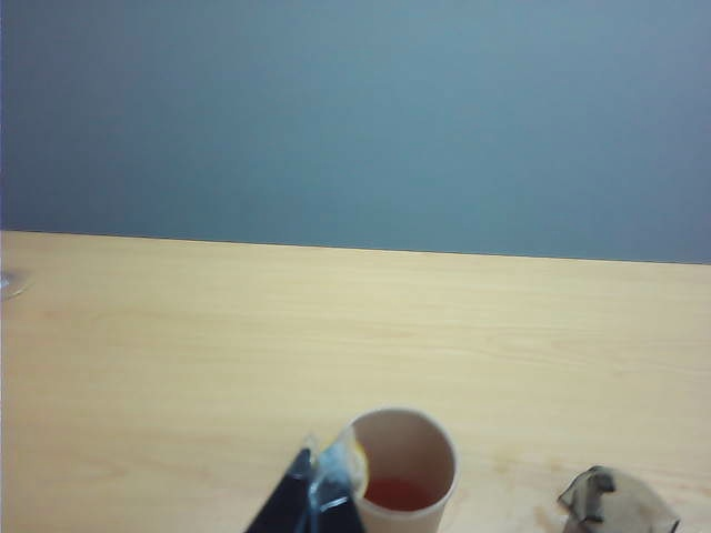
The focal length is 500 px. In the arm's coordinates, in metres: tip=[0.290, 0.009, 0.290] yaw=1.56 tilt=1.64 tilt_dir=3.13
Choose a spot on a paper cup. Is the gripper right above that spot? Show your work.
Paper cup: at (411, 454)
Spot straight below the gripper: below the image
Offset right in the image ≈ 0.033 m
Offset up in the image ≈ 0.181 m
Image right, in the arm's axes = (cos(yaw), sin(yaw)) = (cos(1.56), sin(1.56)) = (0.011, 1.000)
Image up, in the arm's axes = (-sin(yaw), cos(yaw)) = (-1.000, 0.011)
Move = offset right × image right + offset up × image up = 0.033 × (0.011, 1.000) + 0.181 × (-1.000, 0.011) = (-0.181, 0.035) m
Goal = tip + move = (0.290, 0.009) + (-0.181, 0.035) = (0.109, 0.044) m
Length of the move = √((-0.181)² + 0.035²) = 0.184 m
Lined up (within 0.02 m)? 0.184 ≥ 0.02, so no
